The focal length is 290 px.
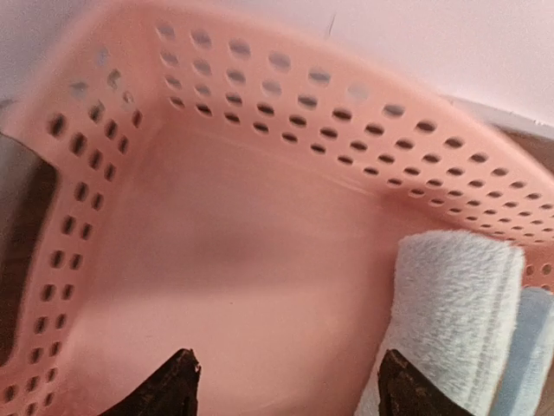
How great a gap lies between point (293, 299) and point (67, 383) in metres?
0.142

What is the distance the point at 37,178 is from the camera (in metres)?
0.118

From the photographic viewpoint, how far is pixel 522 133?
0.233 meters

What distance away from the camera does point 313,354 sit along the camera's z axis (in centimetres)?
14.7

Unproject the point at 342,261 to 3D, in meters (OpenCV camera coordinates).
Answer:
(0.033, 0.025, 0.161)

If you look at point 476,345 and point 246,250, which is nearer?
point 476,345

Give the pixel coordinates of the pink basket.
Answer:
(260, 95)

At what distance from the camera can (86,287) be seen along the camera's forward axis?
5.10 inches

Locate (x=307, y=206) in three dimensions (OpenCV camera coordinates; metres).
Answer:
(0.013, -0.006, 0.163)

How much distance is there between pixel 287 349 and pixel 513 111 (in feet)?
1.050

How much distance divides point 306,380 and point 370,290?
0.207 ft

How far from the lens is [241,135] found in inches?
5.98

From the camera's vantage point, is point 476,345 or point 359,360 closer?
point 476,345

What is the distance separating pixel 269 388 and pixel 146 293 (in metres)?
0.083

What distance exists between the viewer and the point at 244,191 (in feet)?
0.515

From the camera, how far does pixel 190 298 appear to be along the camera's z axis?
0.141 metres

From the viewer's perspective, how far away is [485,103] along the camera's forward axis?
0.225 metres
